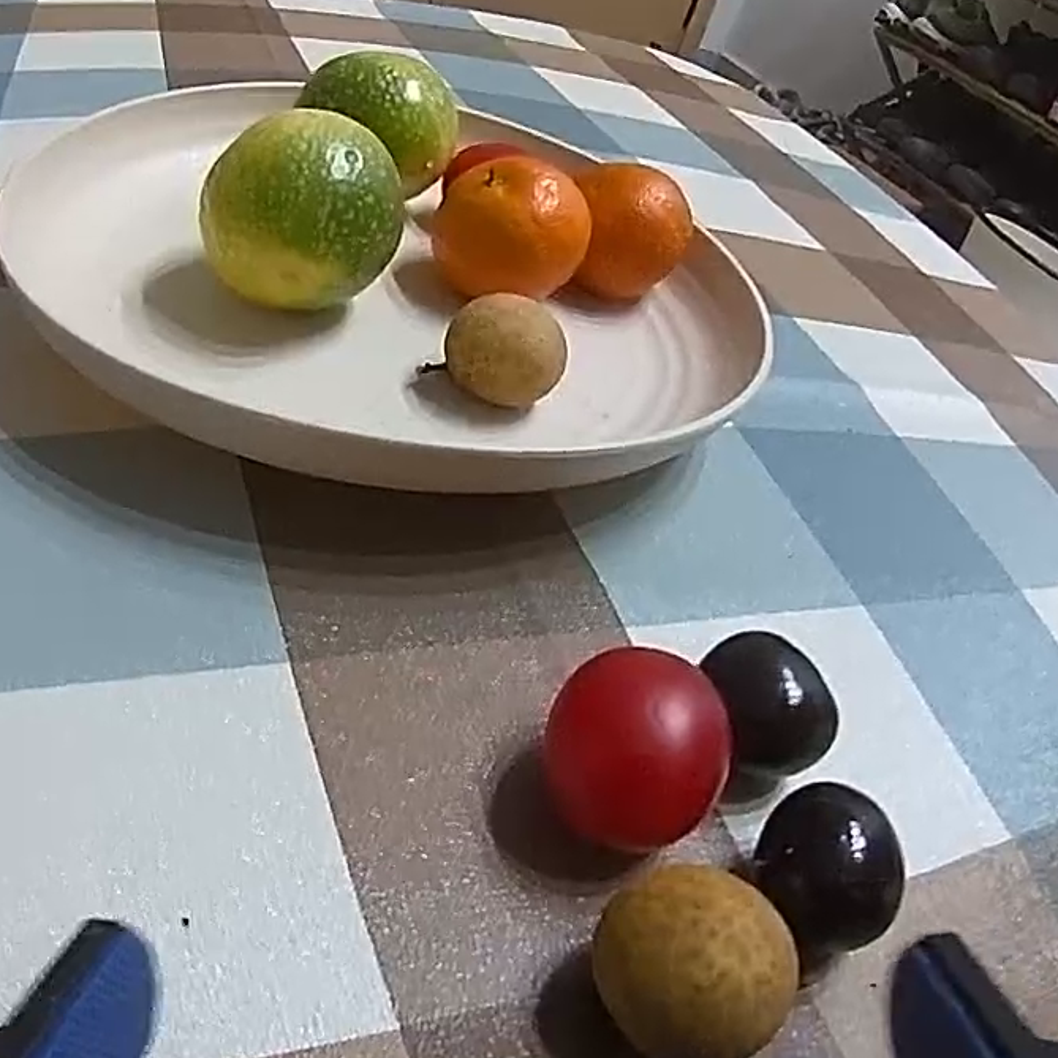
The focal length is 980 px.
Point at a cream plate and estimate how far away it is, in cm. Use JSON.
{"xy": [75, 228], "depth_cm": 24.9}
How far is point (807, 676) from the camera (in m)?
0.19
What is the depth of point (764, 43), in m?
2.49
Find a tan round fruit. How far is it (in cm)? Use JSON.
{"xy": [695, 967], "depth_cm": 13.7}
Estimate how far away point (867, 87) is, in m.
2.16
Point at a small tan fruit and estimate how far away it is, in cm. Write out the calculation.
Pixel: (505, 350)
Opposite edges: (442, 345), (568, 359)
Span in pixels = √((568 − 442)² + (359 − 345)²) = 127 px
Real span ≈ 3.2 cm
Distance from the camera = focal length × real span ÷ span in pixels = 980 × 3.2 ÷ 127 = 24.7 cm
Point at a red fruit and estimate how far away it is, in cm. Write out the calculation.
Pixel: (636, 750)
Opposite edges: (603, 850), (669, 651)
Span in pixels = √((669 − 603)² + (850 − 651)²) = 210 px
Real span ≈ 3.7 cm
Distance from the camera = focal length × real span ÷ span in pixels = 980 × 3.7 ÷ 210 = 17.3 cm
